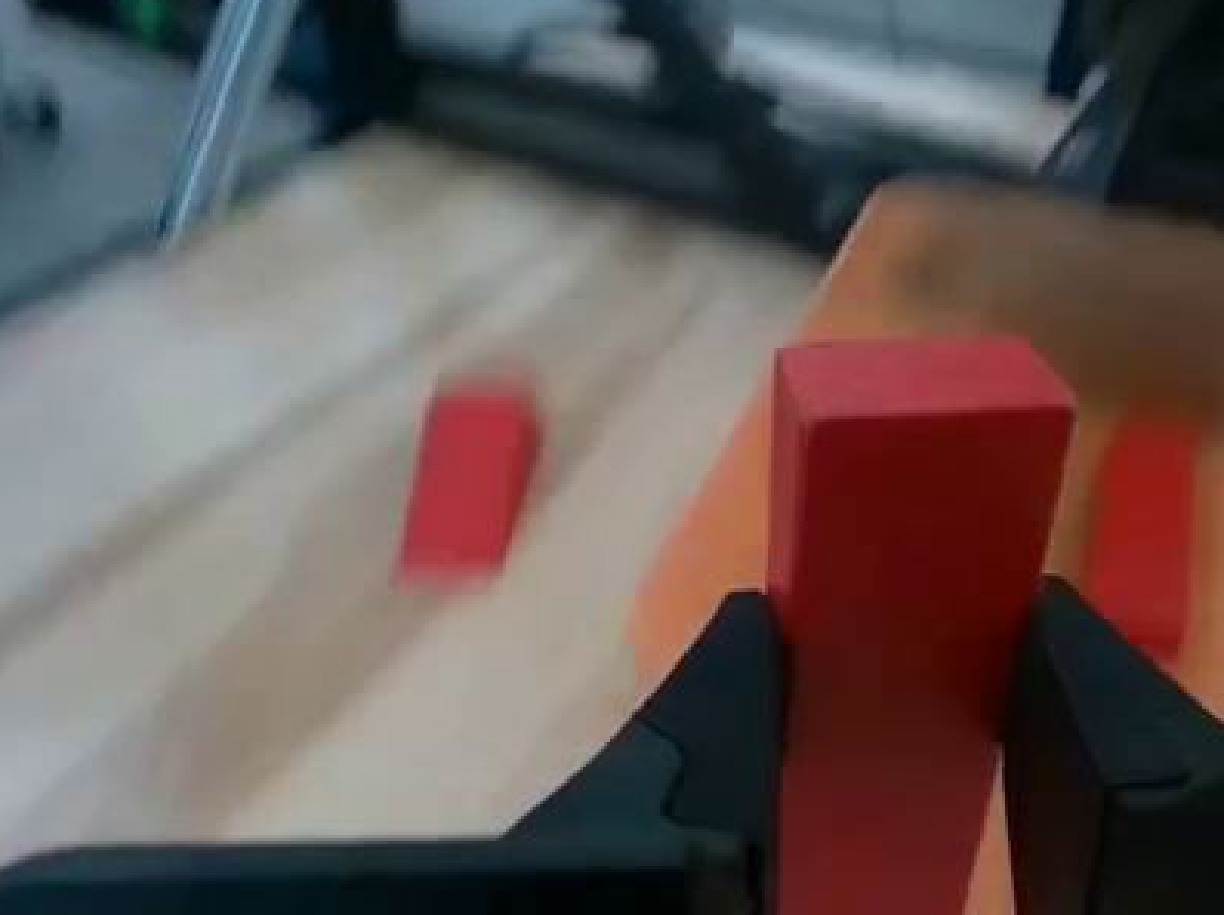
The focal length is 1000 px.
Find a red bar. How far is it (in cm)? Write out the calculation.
Pixel: (1142, 525)
Endpoints: (1094, 537), (1193, 542)
Apparent size = √((1193 − 1094)² + (542 − 537)²) = 99 px
Actual size ≈ 2.4 cm
Distance from the camera = focal length × actual size ÷ apparent size = 1000 × 2.4 ÷ 99 = 24.2 cm
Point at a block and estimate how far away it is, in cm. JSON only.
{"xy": [923, 423], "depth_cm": 8.4}
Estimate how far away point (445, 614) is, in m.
0.265
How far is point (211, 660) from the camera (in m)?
0.256
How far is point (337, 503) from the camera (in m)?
0.299
